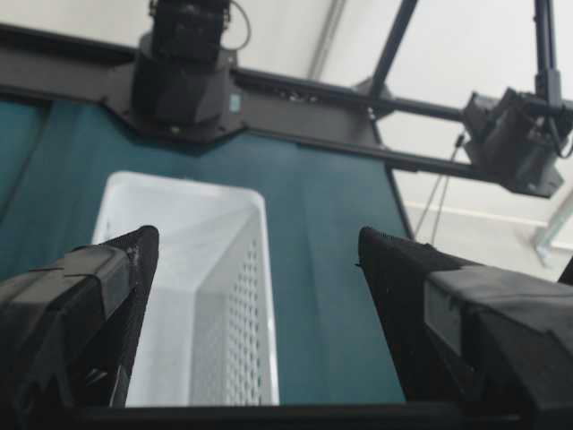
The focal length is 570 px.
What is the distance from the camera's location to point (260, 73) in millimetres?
942

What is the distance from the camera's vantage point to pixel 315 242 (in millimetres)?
696

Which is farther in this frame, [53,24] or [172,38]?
[53,24]

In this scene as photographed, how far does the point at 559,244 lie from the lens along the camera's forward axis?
1969 mm

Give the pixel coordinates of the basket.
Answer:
[192, 296]

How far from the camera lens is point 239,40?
1.414 meters

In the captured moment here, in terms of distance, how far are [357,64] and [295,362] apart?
3.704 ft

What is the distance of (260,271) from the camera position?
1.560ft

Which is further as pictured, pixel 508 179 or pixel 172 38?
pixel 508 179

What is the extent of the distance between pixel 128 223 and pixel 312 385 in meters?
0.229

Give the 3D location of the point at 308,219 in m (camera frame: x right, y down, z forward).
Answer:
(0.041, 0.010, 0.725)

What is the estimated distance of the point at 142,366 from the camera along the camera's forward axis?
0.512 m

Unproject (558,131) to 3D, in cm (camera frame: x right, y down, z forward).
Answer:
(41.8, -11.9, 84.1)

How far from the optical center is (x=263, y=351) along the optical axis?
41.7 centimetres

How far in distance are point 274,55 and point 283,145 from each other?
733 mm

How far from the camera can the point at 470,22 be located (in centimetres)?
147.7

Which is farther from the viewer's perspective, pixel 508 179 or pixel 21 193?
pixel 508 179

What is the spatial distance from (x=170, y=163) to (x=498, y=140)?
1.632 feet
